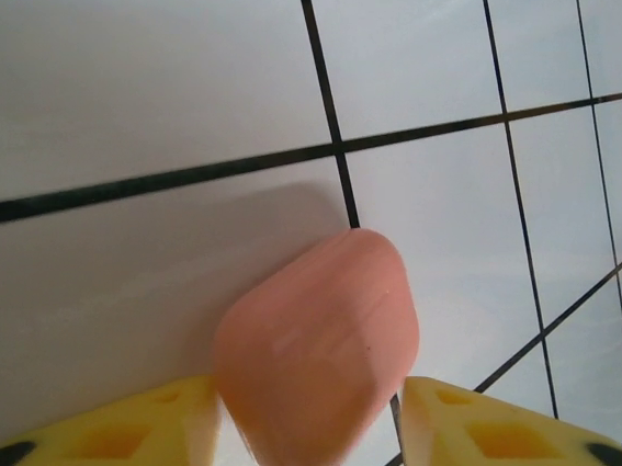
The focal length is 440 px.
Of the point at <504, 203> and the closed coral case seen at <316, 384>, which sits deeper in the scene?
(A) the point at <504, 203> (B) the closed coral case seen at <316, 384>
(A)
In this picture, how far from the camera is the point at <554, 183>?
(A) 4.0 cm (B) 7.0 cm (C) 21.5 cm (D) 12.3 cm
(C)
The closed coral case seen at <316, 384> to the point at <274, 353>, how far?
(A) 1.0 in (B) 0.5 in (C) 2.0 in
(B)
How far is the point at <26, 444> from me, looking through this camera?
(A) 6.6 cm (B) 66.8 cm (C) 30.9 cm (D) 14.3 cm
(A)
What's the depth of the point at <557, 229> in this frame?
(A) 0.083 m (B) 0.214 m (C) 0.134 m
(B)
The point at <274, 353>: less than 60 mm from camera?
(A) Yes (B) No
(B)
